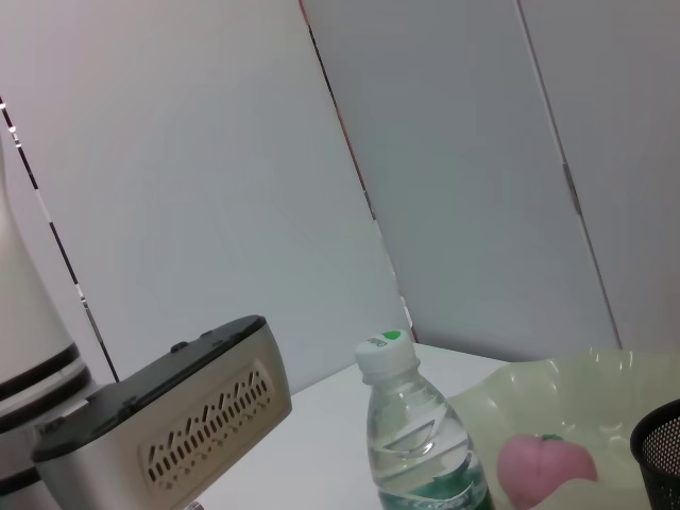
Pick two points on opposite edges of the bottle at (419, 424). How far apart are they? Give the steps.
Real size ≈ 5.3 cm
Edges: (366, 438), (458, 415)
Size in pixels = √((458 − 366)² + (438 − 415)²) = 95 px
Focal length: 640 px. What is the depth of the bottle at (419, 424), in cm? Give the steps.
Distance = focal length × real size ÷ size in pixels = 640 × 5.3 ÷ 95 = 35.7 cm
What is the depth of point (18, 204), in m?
0.76
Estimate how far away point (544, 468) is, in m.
0.43
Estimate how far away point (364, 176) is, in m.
0.91
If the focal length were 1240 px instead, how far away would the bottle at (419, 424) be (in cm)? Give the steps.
Distance = focal length × real size ÷ size in pixels = 1240 × 5.3 ÷ 95 = 69.2 cm
